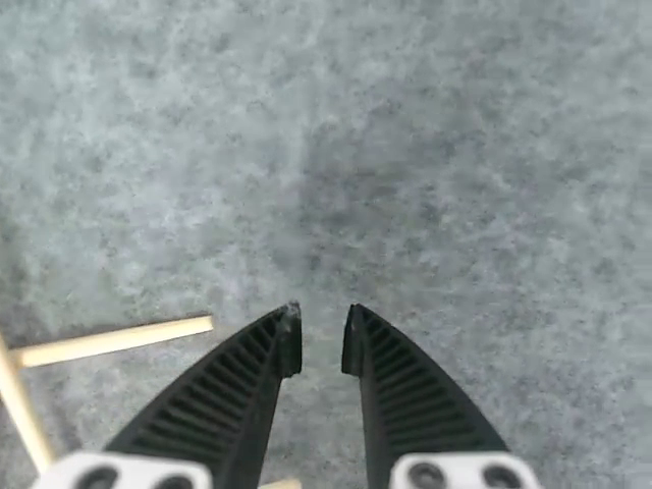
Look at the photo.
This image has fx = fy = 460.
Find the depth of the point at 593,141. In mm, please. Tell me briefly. Measured from the camera, the point at 593,141 is 130 millimetres away.
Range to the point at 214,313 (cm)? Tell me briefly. Along the camera's viewing axis, the point at 214,313 is 14.0 centimetres out.
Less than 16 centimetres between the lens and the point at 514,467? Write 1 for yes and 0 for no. 1
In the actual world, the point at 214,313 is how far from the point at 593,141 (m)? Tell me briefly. The 3D distance between the point at 214,313 and the point at 593,141 comes to 0.121 metres.
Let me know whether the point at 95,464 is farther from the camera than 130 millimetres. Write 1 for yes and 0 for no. 0
